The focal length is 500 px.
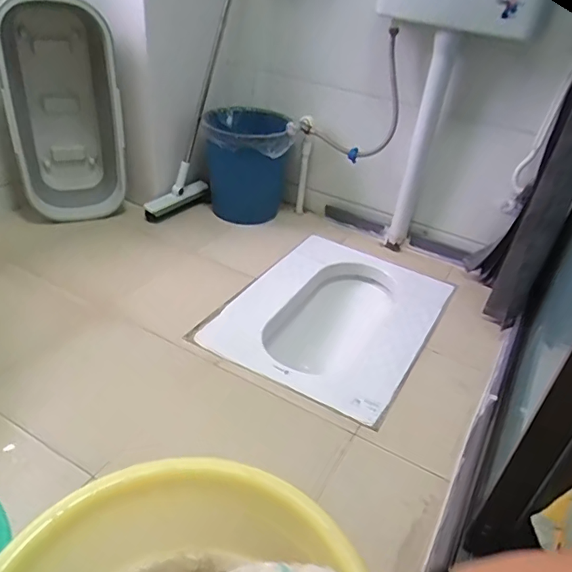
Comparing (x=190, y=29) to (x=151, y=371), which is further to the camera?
(x=190, y=29)

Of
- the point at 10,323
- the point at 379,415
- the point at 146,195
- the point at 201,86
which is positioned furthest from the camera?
the point at 146,195

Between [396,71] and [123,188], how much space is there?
0.798 meters

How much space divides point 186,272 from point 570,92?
3.147 ft

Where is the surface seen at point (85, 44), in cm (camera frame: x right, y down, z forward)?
(-50.5, -60.6, 127.0)

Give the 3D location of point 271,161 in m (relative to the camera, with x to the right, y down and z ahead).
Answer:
(-0.039, -0.335, 1.346)

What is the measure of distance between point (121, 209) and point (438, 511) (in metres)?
1.204

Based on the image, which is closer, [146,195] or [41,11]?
[41,11]

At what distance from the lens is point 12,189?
1309 mm

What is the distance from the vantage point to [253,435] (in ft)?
2.810

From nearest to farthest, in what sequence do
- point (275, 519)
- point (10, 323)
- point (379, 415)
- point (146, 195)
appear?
point (275, 519)
point (379, 415)
point (10, 323)
point (146, 195)

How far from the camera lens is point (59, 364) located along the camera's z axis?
3.103 ft

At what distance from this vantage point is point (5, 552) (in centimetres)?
48.2

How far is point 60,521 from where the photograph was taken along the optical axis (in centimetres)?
51.3

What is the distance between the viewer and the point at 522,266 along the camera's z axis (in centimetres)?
108.5

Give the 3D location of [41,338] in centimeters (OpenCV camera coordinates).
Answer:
(-48.5, 10.5, 99.3)

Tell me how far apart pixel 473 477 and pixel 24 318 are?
0.909m

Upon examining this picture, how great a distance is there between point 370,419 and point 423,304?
16.22 inches

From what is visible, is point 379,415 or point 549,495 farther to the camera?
point 379,415

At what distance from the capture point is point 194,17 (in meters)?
1.268

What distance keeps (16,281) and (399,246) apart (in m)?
0.980

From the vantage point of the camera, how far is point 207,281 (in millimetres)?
1203

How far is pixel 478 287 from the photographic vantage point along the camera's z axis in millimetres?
1296
